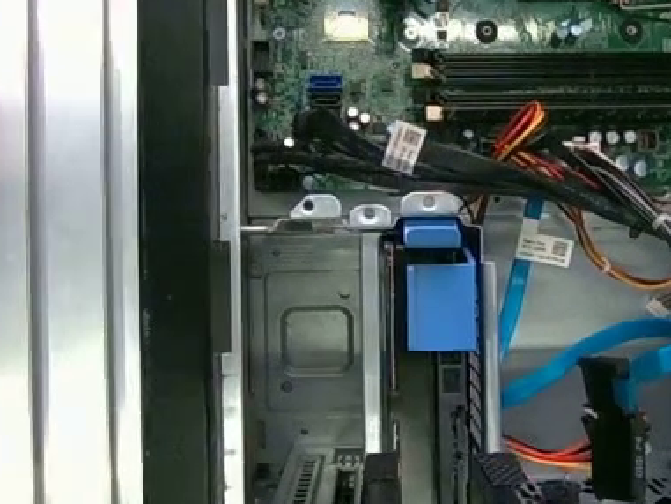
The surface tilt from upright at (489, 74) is 79°.
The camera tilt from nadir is 4°.
